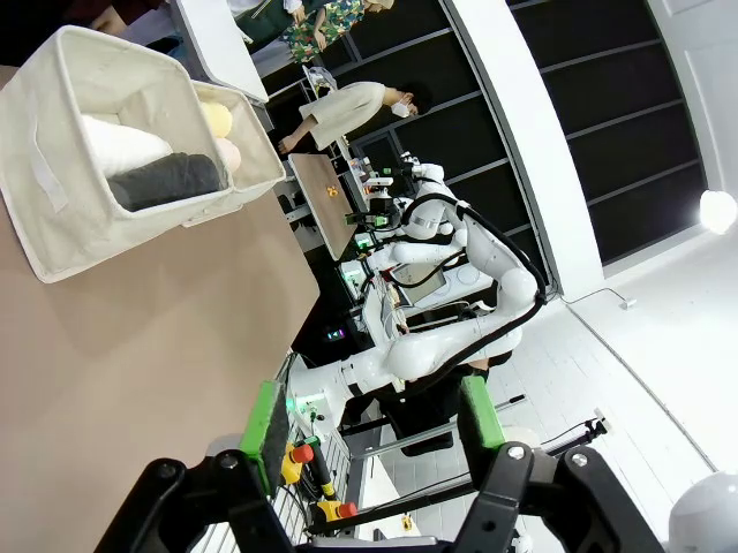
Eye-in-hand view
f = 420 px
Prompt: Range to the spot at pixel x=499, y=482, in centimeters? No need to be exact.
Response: Depth: 9 cm.

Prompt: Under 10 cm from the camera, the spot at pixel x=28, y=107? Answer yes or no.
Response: No

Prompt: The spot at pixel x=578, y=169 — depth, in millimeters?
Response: 3914 mm from the camera.

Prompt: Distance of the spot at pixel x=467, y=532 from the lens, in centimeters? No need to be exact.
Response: 8 cm.

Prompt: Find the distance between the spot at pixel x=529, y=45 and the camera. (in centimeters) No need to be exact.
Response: Around 350 cm.

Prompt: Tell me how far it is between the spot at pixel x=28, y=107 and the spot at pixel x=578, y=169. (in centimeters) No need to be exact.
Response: Roughly 455 cm.

